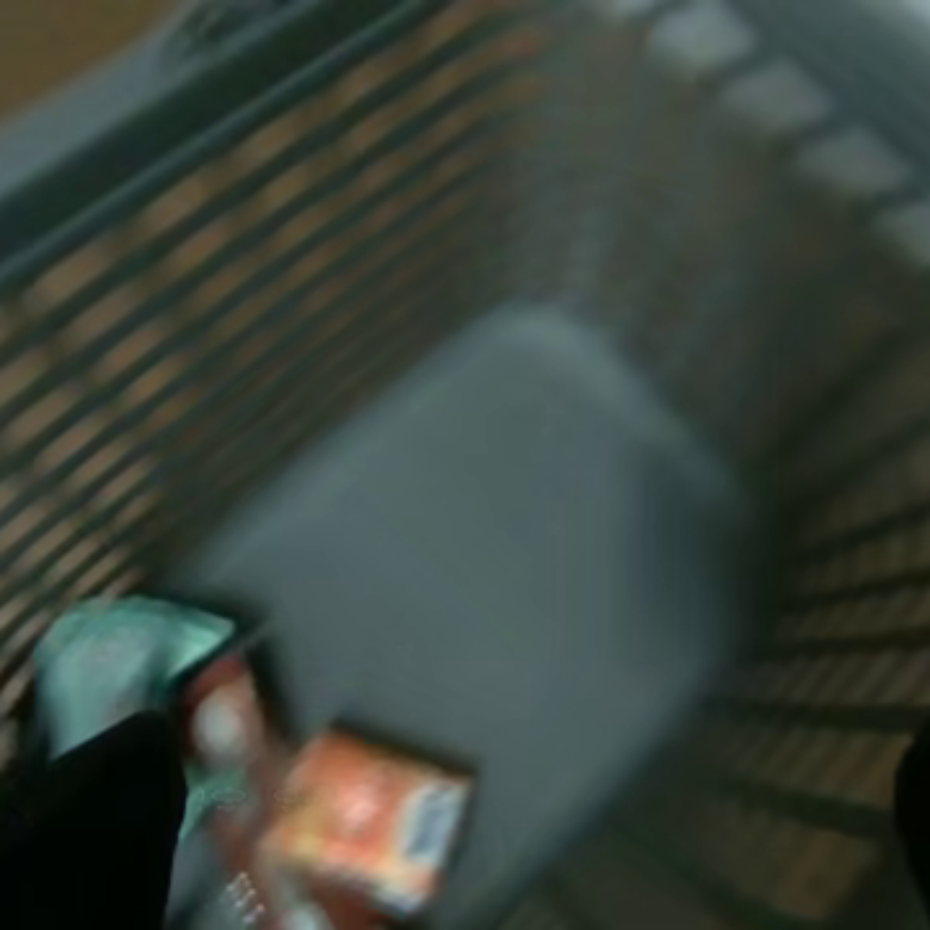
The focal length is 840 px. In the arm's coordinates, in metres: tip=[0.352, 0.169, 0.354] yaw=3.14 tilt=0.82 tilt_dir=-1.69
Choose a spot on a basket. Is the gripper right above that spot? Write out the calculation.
Basket: at (600, 344)
Going straight down, the gripper lands at: (445, 773)
Gap right in the image ≈ 0.078 m
Gap up in the image ≈ 0.226 m
Image right, in the arm's axes = (cos(yaw), sin(yaw)) = (cos(3.14), sin(3.14)) = (-1.000, 0.002)
Image up, in the arm's axes = (-sin(yaw), cos(yaw)) = (-0.002, -1.000)
Move = gap right × image right + gap up × image up = 0.078 × (-1.000, 0.002) + 0.226 × (-0.002, -1.000) = (-0.078, -0.226) m
Goal = tip + move = (0.352, 0.169) + (-0.078, -0.226) = (0.274, -0.057) m
Distance to move = √((-0.078)² + (-0.226)²) = 0.239 m
Lined up (within 0.02 m)? 0.239 ≥ 0.02, so no
